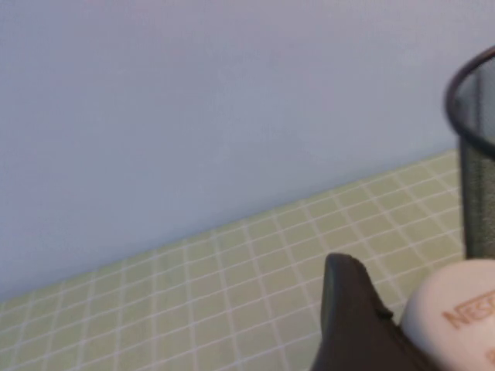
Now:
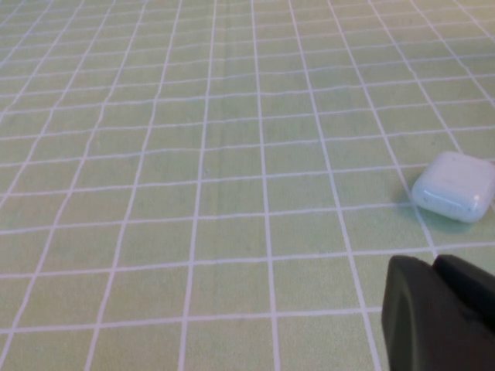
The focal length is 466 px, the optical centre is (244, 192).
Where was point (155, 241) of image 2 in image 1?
out of view
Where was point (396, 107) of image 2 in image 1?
out of view
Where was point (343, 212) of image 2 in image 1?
out of view
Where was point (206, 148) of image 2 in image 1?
out of view
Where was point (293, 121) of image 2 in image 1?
out of view
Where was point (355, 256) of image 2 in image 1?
out of view
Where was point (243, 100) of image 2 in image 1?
out of view
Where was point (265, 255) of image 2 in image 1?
out of view
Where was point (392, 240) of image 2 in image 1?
out of view
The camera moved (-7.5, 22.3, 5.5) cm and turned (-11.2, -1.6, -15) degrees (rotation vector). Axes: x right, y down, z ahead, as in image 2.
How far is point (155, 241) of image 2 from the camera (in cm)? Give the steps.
Same point in image 1: out of view, so can't triangulate
Depth: about 30.3 cm
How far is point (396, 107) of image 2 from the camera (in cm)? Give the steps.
Same point in image 1: out of view, so can't triangulate
Depth: about 39.2 cm
